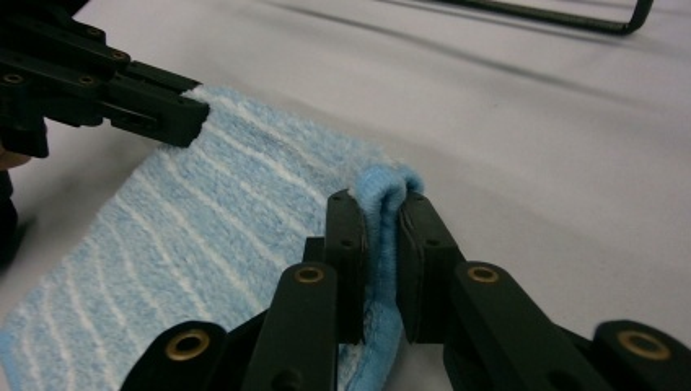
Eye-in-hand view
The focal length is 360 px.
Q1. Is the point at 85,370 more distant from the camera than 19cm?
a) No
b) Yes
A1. a)

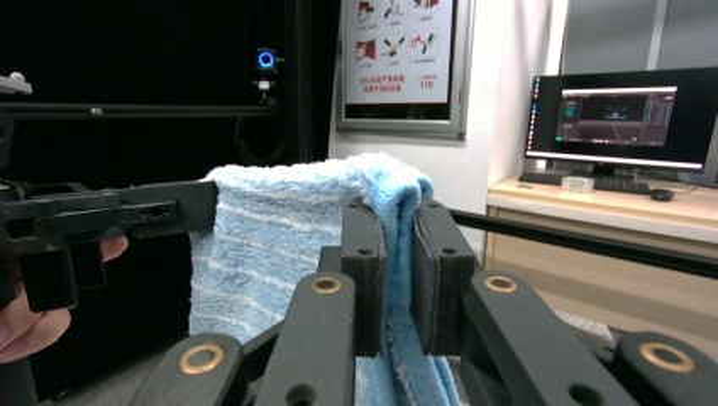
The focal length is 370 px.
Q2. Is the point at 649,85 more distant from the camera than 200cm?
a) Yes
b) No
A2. b)

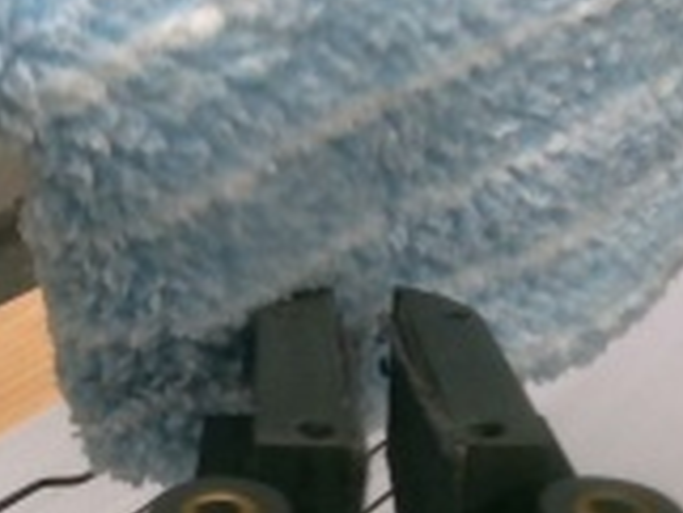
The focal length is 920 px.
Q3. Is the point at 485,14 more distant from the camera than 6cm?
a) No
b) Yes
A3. b)

